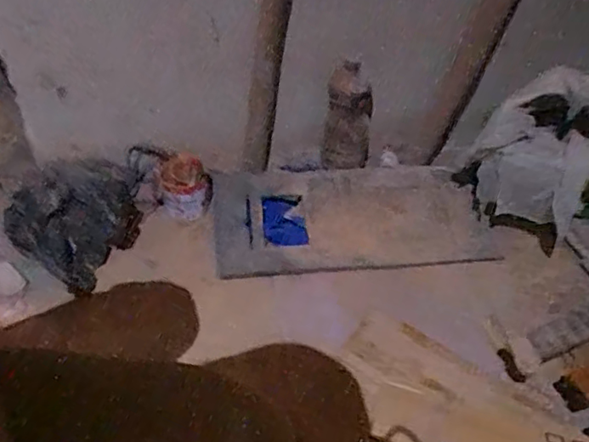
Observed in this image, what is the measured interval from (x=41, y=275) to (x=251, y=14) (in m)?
0.674

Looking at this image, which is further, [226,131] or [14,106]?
[226,131]

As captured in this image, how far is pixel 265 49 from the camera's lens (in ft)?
3.973

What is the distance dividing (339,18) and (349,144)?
318 millimetres

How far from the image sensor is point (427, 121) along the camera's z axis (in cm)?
127.9

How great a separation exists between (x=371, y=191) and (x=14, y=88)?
0.792 m

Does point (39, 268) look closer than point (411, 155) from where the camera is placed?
Yes

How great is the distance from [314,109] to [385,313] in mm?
481

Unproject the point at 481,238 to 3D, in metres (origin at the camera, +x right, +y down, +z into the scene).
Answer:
(0.405, 0.038, 1.256)

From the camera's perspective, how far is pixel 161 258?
124.1 cm

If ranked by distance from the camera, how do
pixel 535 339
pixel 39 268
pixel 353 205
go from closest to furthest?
pixel 535 339 < pixel 39 268 < pixel 353 205

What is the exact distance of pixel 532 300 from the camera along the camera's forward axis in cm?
113.6

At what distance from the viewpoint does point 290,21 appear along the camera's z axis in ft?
3.720

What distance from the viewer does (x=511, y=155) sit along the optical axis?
1154mm

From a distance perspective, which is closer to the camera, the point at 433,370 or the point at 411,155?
the point at 433,370

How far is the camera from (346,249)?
1.238m

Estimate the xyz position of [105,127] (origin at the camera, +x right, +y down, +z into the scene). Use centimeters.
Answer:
(-43.9, -21.8, 133.3)

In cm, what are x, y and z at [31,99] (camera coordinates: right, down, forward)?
(-55.8, -25.8, 121.1)

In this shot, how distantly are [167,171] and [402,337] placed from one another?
63.0 cm

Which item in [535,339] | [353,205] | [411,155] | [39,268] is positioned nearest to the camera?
[535,339]

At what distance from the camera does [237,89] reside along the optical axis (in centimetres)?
130.2

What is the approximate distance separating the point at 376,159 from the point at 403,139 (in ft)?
0.377

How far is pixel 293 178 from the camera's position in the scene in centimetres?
130.8
